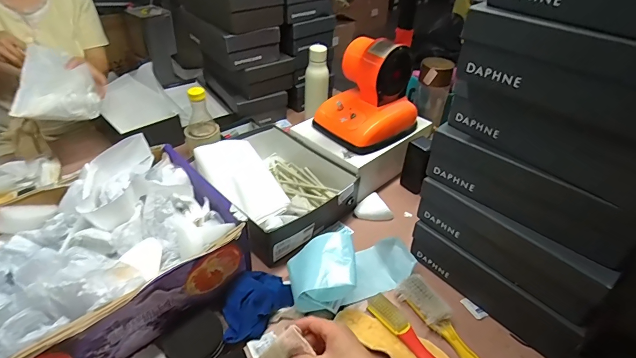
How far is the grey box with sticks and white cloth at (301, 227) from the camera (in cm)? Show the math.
Endpoints: (271, 125), (271, 266)
True size ≈ 31.7 cm
Apparent size = 266 − 125 = 141 px
Focal length ≈ 370 px
Distance from the camera = focal length × true size ÷ apparent size = 370 × 31.7 ÷ 141 = 83.2 cm
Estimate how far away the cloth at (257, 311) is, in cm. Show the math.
Endpoints: (257, 271), (257, 339)
True size ≈ 11.5 cm
Apparent size = 339 − 271 = 68 px
Distance from the camera = focal length × true size ÷ apparent size = 370 × 11.5 ÷ 68 = 62.6 cm
